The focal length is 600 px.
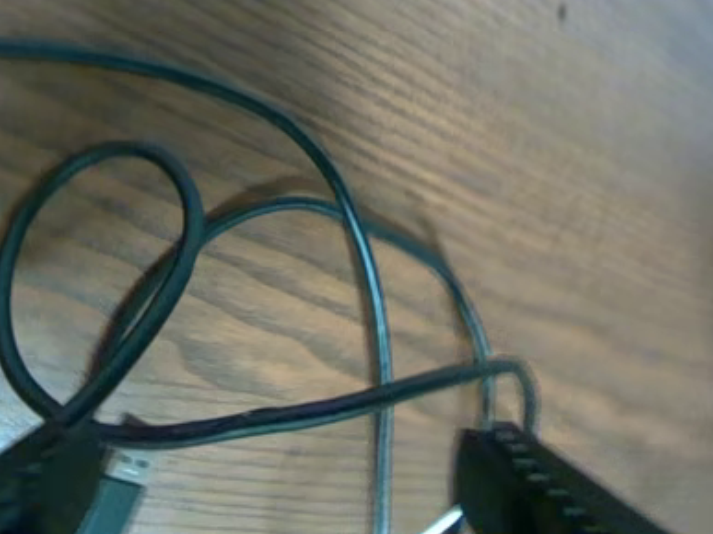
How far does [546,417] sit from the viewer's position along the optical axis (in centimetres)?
27.3

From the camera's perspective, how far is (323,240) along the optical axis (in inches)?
7.91

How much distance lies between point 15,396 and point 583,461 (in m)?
0.24

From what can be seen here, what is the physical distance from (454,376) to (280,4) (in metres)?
0.15

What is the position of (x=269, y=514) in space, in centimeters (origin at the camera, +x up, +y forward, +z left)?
(-8.1, 19.7, 2.9)

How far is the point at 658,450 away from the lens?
1.069ft

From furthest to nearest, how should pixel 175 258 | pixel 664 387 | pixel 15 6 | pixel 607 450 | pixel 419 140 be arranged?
pixel 664 387
pixel 607 450
pixel 419 140
pixel 175 258
pixel 15 6

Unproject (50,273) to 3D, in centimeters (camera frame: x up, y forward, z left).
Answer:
(-0.2, 15.2, 8.2)

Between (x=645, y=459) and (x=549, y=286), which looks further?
(x=645, y=459)

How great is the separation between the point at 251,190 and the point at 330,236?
3.3cm

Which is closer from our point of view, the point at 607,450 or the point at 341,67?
the point at 341,67

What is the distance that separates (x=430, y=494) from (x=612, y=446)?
0.11 meters

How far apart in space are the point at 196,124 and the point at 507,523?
0.438 ft

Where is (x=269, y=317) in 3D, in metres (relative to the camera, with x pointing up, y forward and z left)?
(-0.016, 0.192, 0.028)

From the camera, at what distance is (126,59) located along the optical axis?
158 mm

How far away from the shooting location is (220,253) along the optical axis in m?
0.18

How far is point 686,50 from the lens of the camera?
31.6 cm

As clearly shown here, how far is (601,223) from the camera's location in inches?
11.30

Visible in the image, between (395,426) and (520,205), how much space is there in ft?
0.34

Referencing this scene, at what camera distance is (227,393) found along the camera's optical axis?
18.5cm

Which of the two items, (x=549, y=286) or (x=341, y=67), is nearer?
(x=341, y=67)

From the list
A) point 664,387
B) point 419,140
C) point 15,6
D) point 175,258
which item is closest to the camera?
point 15,6

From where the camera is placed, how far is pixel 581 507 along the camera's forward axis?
0.237 ft
